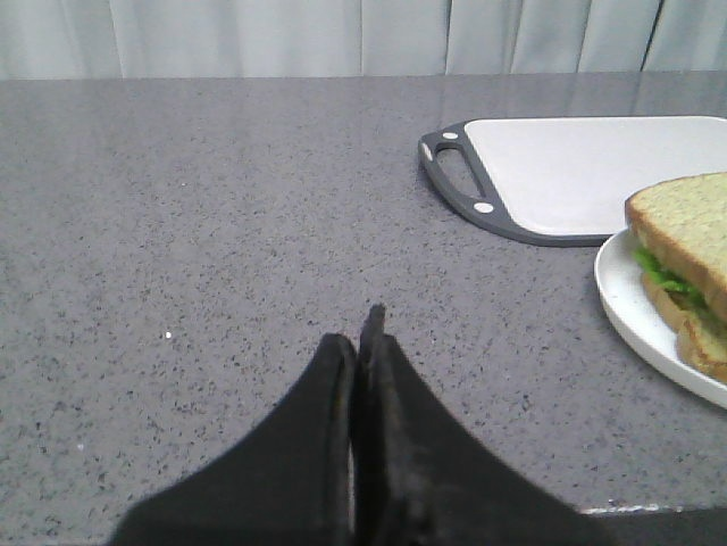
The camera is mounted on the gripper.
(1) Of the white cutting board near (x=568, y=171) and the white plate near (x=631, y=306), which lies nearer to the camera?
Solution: The white plate
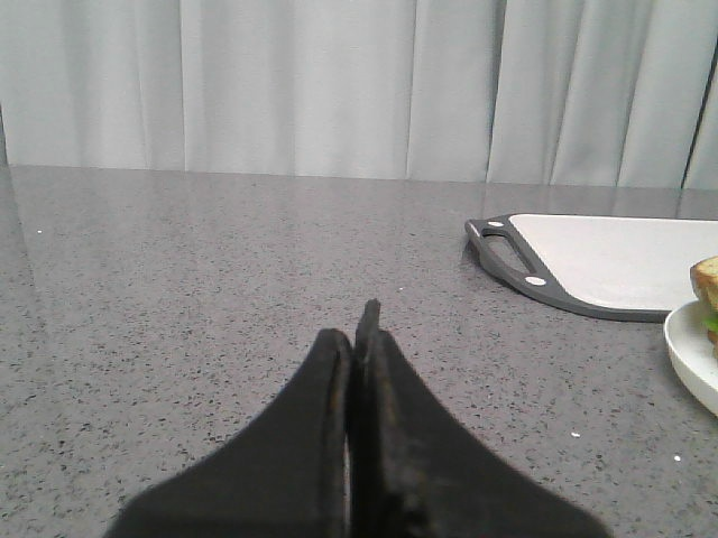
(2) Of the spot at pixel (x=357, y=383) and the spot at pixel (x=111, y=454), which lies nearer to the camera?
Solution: The spot at pixel (x=357, y=383)
